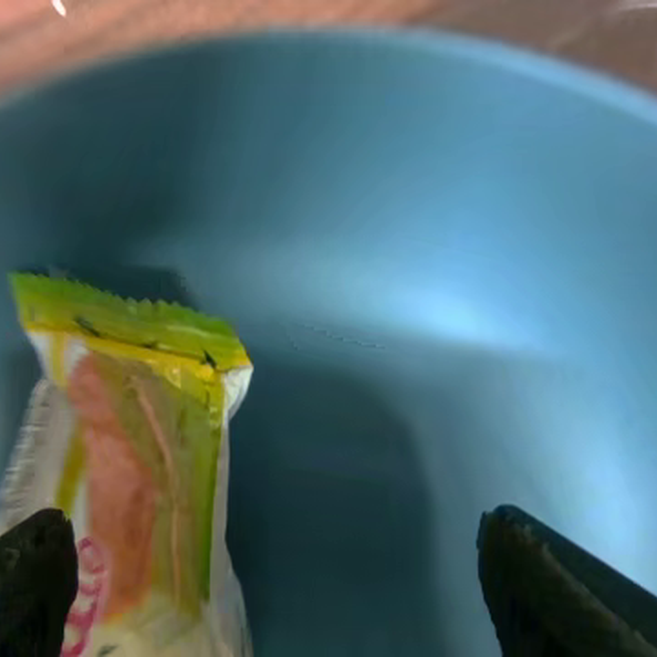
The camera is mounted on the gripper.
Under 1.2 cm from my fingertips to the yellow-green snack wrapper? no
